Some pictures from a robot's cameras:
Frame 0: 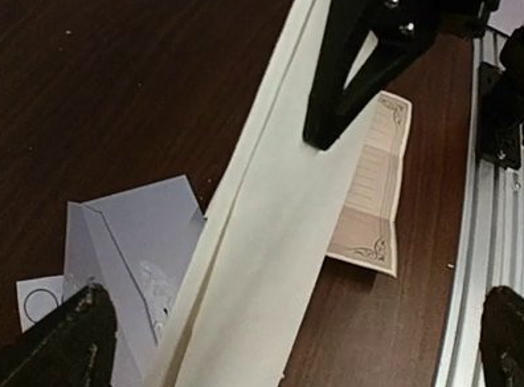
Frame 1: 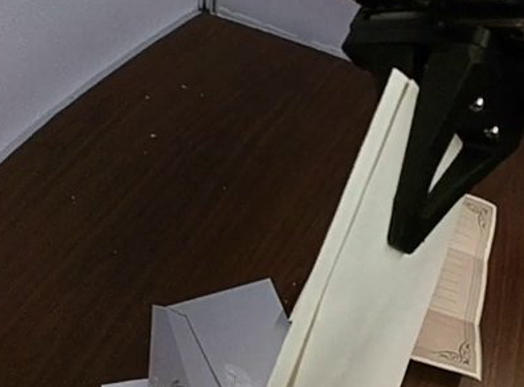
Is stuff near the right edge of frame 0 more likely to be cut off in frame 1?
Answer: yes
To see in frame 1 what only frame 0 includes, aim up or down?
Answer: down
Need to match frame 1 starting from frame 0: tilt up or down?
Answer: up
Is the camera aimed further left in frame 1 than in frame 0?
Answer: yes
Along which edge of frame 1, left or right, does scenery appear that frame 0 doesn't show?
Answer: left
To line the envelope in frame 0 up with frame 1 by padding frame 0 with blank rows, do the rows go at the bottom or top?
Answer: top
